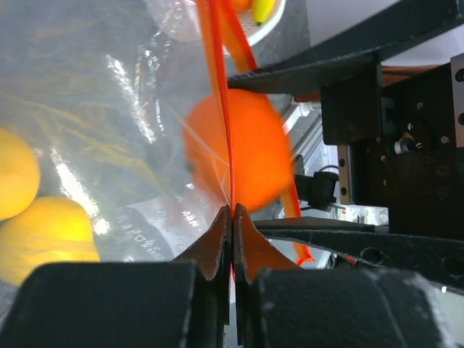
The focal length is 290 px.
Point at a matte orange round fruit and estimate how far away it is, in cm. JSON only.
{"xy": [263, 174], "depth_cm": 15.5}
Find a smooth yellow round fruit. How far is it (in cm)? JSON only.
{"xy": [19, 174], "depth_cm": 24.9}
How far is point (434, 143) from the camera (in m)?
0.145
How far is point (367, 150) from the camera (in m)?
0.186
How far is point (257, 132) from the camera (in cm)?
15.6
